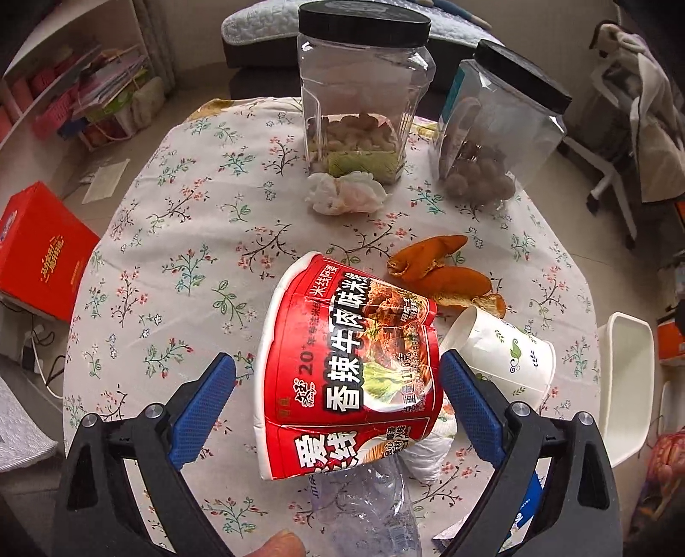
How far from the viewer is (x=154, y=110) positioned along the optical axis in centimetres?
68.3

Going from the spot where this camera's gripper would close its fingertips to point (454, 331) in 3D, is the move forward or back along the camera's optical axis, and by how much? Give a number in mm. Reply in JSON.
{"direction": "forward", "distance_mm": 54}

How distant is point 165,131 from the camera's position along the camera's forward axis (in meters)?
0.67

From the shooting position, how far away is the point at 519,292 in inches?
8.32

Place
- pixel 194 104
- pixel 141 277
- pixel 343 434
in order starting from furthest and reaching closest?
1. pixel 194 104
2. pixel 141 277
3. pixel 343 434

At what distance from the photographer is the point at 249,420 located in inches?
6.58

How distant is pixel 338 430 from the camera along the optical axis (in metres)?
0.10

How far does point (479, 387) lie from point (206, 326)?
0.624ft

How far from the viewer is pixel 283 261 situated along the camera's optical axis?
21.1 centimetres

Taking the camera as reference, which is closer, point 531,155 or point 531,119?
point 531,119

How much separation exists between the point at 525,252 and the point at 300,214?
9.21 inches

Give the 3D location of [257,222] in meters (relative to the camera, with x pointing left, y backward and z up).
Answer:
(0.071, -0.223, 0.055)

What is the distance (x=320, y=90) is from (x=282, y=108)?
15.2cm

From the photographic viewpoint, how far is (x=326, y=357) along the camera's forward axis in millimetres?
111

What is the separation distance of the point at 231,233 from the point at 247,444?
174 millimetres

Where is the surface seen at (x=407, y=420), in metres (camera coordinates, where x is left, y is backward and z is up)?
(-0.031, -0.104, -0.061)

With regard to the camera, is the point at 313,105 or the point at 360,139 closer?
the point at 313,105

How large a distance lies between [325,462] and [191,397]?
0.06m

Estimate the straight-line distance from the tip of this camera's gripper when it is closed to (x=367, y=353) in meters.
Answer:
0.02

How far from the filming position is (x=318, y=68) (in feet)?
0.43

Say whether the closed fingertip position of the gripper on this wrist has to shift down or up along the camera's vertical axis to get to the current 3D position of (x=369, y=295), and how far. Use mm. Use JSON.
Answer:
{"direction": "up", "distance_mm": 29}

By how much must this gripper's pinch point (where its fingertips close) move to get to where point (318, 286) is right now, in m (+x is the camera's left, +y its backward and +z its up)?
(0.010, -0.005, 0.033)

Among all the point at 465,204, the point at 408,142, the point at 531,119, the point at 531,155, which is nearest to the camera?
the point at 531,119

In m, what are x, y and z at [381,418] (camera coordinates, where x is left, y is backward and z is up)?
(-0.019, -0.103, -0.058)

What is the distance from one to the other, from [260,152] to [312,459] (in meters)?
0.27

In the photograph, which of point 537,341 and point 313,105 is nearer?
point 537,341

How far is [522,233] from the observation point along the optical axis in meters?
0.23
